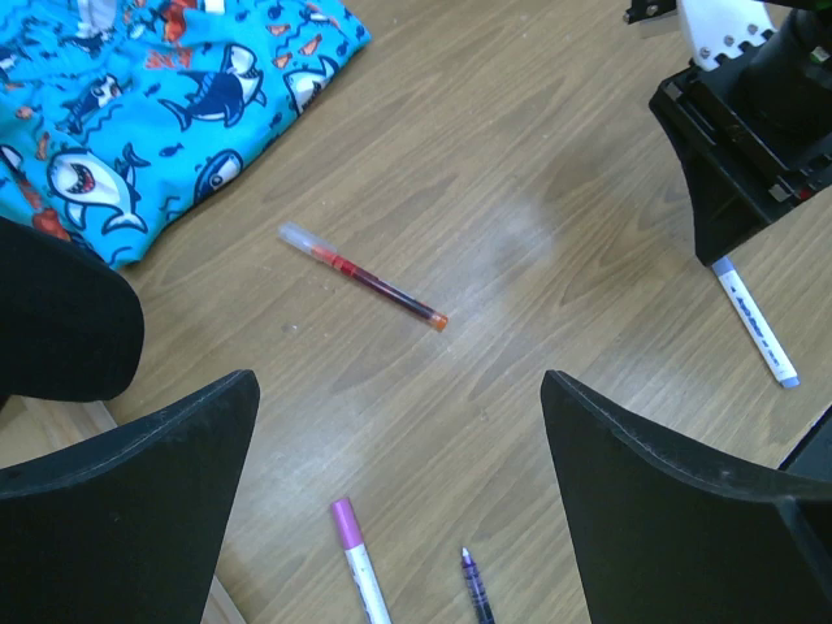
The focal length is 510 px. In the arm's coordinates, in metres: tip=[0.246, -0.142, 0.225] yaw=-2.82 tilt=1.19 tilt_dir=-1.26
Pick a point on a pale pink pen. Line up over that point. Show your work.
Pale pink pen: pixel (342, 507)
Going straight down, the gripper lands at: (402, 442)
Offset right in the image ≈ -0.038 m
Offset up in the image ≈ -0.042 m
Image right, in the arm's axes = (cos(yaw), sin(yaw)) = (cos(-2.82), sin(-2.82)) = (-0.949, -0.316)
Image up, in the arm's axes = (-sin(yaw), cos(yaw)) = (0.316, -0.949)
Move = offset right * image right + offset up * image up = -0.038 * (-0.949, -0.316) + (-0.042) * (0.316, -0.949) = (0.023, 0.052) m
Goal = tip + move = (0.246, -0.142) + (0.023, 0.052) = (0.269, -0.090) m
Length of the move = sqrt(0.023^2 + 0.052^2) = 0.057 m
Lined up before the move (within 0.02 m)? 0.057 >= 0.02, so no
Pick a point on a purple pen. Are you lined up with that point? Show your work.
Purple pen: pixel (469, 566)
Going straight down, the gripper lands at: (402, 442)
Offset right in the image ≈ 0.043 m
Offset up in the image ≈ -0.077 m
Image right, in the arm's axes = (cos(yaw), sin(yaw)) = (cos(-2.82), sin(-2.82)) = (-0.949, -0.316)
Image up, in the arm's axes = (-sin(yaw), cos(yaw)) = (0.316, -0.949)
Move = offset right * image right + offset up * image up = 0.043 * (-0.949, -0.316) + (-0.077) * (0.316, -0.949) = (-0.065, 0.059) m
Goal = tip + move = (0.246, -0.142) + (-0.065, 0.059) = (0.181, -0.083) m
Length of the move = sqrt((-0.065)^2 + 0.059^2) = 0.088 m
Lined up (within 0.02 m)? 0.088 >= 0.02, so no
